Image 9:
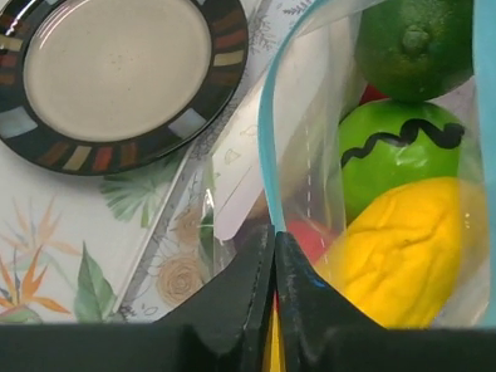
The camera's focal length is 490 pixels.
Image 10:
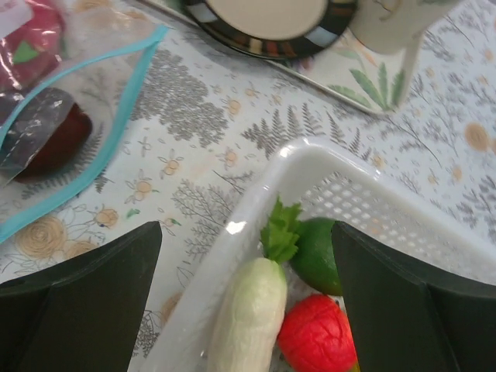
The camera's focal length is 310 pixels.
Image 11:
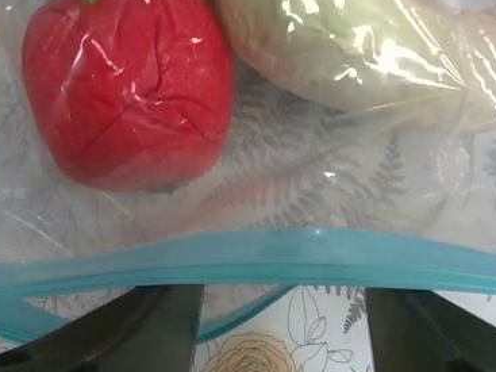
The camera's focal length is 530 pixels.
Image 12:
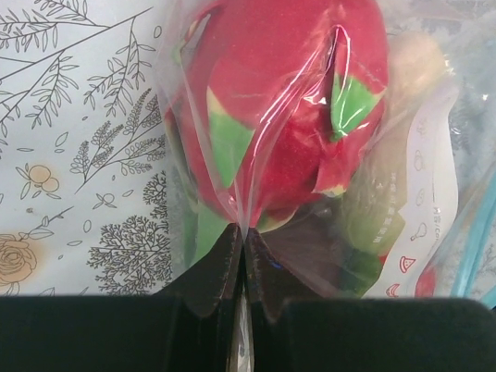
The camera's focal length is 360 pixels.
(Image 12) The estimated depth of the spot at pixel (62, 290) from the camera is 20.9 centimeters.
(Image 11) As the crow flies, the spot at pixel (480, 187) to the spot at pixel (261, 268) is 14.8 centimeters.
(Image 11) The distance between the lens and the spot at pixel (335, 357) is 22.3 centimeters.
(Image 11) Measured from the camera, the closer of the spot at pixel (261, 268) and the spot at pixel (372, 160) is the spot at pixel (261, 268).
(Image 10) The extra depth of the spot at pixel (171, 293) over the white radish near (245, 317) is 4.9 centimeters.
